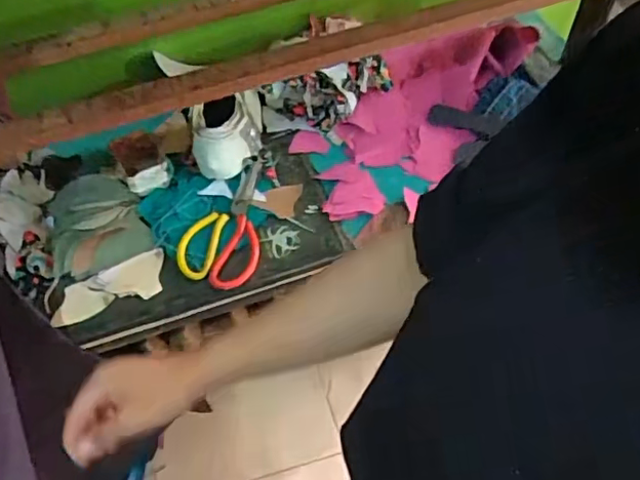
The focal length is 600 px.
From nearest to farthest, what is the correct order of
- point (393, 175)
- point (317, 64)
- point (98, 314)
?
point (317, 64) < point (98, 314) < point (393, 175)

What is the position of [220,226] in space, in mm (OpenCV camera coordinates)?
(-141, -20, 829)

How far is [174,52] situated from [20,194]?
35.0 centimetres

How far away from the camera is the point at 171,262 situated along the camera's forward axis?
80.8cm

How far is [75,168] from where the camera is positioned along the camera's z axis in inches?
37.01

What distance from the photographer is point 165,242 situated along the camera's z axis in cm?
82.0

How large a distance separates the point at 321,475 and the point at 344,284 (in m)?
0.934

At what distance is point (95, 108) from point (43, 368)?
333 mm

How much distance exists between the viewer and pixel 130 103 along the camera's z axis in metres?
0.671

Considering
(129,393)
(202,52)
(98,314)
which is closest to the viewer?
(129,393)

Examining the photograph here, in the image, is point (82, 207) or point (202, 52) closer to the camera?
point (82, 207)

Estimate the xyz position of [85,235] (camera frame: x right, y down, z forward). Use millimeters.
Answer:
(-316, -6, 788)

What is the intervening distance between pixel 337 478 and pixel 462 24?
0.936 meters

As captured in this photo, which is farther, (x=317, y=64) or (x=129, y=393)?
(x=317, y=64)

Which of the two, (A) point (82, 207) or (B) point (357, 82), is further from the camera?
(B) point (357, 82)

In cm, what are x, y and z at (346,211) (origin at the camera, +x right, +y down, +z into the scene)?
(3.7, -4.1, 85.4)

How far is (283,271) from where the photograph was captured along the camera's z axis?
0.802 meters

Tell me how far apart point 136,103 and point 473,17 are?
1.342 ft

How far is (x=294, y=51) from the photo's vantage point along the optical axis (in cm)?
66.7

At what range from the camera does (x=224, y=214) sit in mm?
832

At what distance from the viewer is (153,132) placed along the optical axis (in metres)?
0.940

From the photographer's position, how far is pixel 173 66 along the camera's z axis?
103.4 centimetres

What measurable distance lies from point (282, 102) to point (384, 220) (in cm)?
27.3
